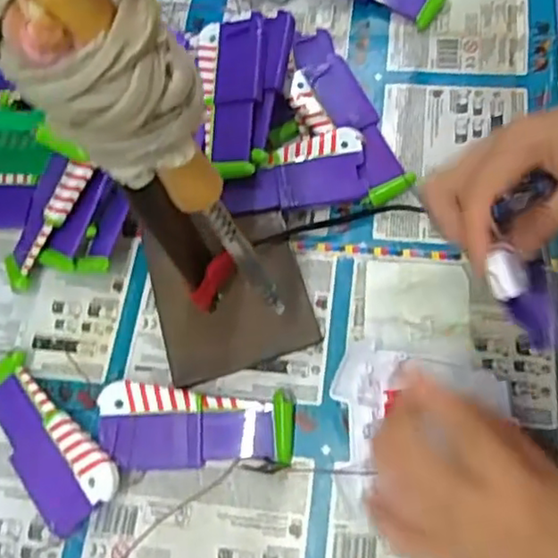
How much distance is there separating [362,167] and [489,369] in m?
0.162

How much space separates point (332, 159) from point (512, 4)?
0.209 m

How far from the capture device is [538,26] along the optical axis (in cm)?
48.3

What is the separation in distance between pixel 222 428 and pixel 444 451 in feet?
0.508

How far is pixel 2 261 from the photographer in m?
0.489

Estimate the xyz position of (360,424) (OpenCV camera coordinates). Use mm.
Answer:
(51, 87, 400)

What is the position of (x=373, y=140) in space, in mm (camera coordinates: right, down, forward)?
(70, -103, 464)

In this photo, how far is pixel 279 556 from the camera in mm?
397

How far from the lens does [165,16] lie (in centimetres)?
54.2

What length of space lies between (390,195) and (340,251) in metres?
0.054

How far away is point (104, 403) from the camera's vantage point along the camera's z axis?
42.0cm

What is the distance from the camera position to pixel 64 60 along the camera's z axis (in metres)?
0.197

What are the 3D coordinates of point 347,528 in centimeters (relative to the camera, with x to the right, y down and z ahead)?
(4.2, 14.6, 39.5)

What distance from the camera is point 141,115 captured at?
0.713ft

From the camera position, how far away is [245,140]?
442mm

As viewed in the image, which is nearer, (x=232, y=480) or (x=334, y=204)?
(x=232, y=480)

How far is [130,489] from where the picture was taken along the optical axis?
0.418 metres

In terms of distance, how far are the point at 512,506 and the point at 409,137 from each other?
0.911 feet

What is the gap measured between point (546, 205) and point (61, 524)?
33.3 centimetres
